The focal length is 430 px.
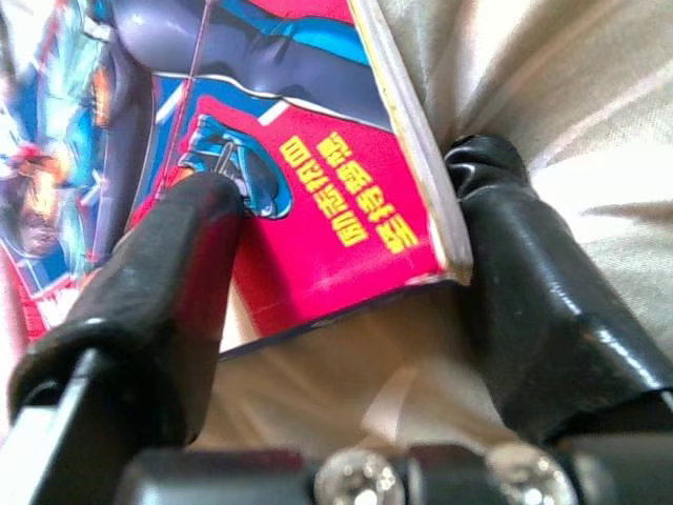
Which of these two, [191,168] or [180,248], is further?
[191,168]

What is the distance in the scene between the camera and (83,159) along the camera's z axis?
0.444ft

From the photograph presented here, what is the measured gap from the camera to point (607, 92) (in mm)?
77

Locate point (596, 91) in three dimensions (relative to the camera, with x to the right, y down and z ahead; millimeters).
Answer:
(50, -30, 78)

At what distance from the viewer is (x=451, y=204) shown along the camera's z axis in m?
0.07

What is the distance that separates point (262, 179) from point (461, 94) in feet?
0.15

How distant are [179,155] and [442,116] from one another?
0.07 m

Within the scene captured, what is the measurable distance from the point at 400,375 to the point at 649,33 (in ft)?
0.26

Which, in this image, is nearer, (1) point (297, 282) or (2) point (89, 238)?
(1) point (297, 282)

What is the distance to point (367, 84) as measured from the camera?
0.08 meters

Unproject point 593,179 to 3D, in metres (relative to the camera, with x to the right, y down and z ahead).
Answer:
(0.051, -0.014, 0.080)

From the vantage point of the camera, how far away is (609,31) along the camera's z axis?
73 millimetres

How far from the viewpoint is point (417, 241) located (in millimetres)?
71

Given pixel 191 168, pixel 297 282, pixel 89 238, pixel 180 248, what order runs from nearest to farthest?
pixel 180 248, pixel 297 282, pixel 191 168, pixel 89 238

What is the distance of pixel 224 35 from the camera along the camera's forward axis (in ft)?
0.35

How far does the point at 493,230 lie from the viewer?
66 millimetres

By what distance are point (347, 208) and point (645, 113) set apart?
5.6 centimetres

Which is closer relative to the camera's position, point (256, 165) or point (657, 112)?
point (657, 112)

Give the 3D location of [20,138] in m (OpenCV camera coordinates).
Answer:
(-0.108, -0.039, 0.146)

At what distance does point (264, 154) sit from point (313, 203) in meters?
0.02

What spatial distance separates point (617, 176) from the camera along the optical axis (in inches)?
3.04

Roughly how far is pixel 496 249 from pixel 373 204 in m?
0.02

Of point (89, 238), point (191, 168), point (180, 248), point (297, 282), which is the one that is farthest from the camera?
point (89, 238)
